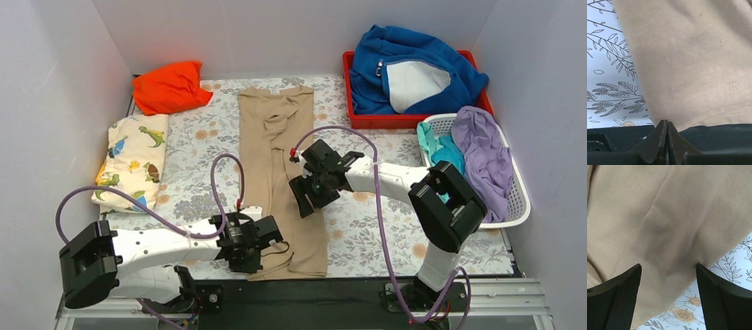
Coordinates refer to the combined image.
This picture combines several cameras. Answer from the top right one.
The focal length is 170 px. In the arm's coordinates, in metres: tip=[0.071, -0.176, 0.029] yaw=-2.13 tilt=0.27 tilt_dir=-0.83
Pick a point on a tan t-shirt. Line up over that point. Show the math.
Tan t-shirt: pixel (714, 56)
Spot straight below the gripper: (665, 119)
Offset right in the picture ≈ 0.037 m
Offset up in the picture ≈ 0.058 m
Picture right, in the arm's axes = (cos(yaw), sin(yaw)) = (cos(-2.13), sin(-2.13)) = (-0.531, -0.848)
Picture up, in the arm's axes = (-sin(yaw), cos(yaw)) = (0.848, -0.531)
Move = offset right × picture right + offset up × picture up = 0.037 × (-0.531, -0.848) + 0.058 × (0.848, -0.531) = (0.030, -0.062) m
Target = tip + move = (0.071, -0.176) + (0.030, -0.062) = (0.101, -0.238) m
Length of the move = √(0.030² + (-0.062)²) = 0.069 m
Lined up before moving (within 0.02 m)? 0.069 ≥ 0.02, so no
